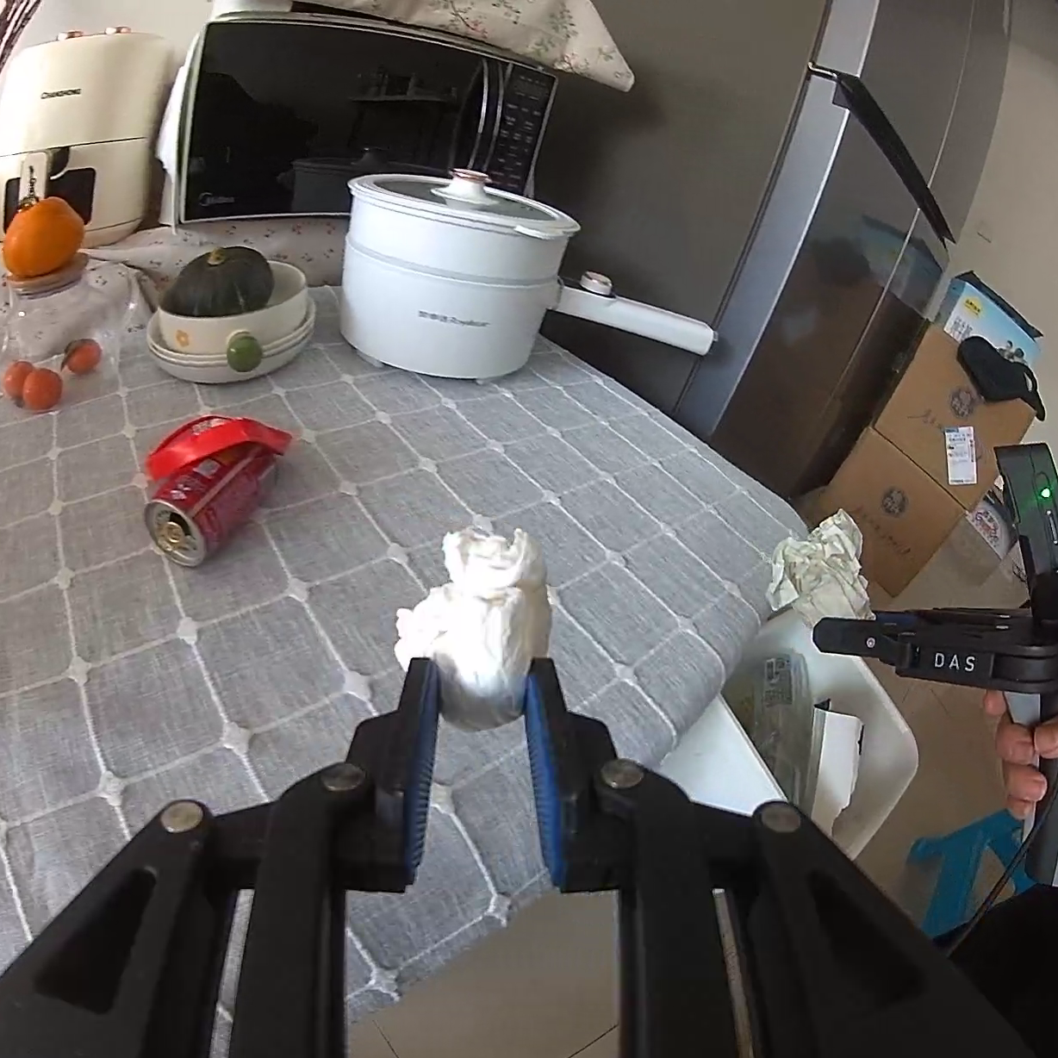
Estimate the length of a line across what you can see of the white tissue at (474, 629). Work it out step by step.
Actual size ≈ 3.8 cm
Opposite edges: (397, 628), (549, 631)
Size in the image = √((549 - 397)² + (631 - 628)²) = 152 px
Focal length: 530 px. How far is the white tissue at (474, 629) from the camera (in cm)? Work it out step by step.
Distance = focal length × actual size / size in the image = 530 × 3.8 / 152 = 13.2 cm
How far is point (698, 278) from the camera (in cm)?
61.6
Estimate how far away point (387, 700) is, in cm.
26.2
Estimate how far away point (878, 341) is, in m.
0.811
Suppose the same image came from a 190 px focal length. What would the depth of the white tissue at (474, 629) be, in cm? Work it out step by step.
Distance = focal length × actual size / size in the image = 190 × 3.8 / 152 = 4.8 cm
